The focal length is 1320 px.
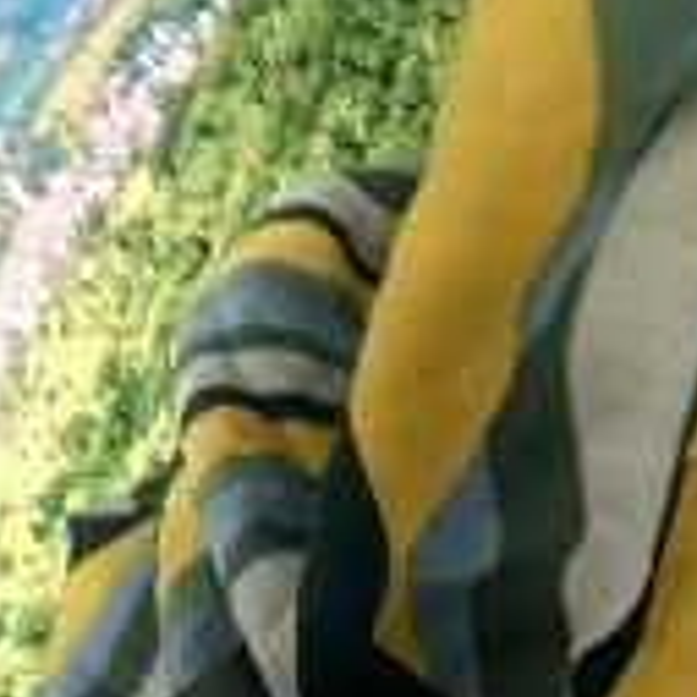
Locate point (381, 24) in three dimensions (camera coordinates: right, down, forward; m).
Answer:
(0.011, -0.109, 0.453)

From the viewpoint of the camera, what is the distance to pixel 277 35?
0.455 metres

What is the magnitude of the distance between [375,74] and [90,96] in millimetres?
98

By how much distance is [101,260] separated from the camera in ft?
1.435

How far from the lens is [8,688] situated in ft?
1.309

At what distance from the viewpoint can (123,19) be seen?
462 mm

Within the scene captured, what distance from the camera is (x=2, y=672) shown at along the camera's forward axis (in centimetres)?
40.0

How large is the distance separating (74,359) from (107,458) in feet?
0.117

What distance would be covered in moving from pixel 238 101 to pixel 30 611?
18.3 cm

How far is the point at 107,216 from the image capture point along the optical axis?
0.442m

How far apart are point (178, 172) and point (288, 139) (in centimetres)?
3.8

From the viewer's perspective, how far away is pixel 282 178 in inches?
17.31

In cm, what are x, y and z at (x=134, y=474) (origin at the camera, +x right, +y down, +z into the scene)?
(-6.8, 4.0, 41.5)

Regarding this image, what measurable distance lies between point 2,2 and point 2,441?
0.519ft

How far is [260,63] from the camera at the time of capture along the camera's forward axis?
1.485 ft

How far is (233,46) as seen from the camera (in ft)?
1.495

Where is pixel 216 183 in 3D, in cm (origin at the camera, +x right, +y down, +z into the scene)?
(-4.4, -5.5, 44.1)
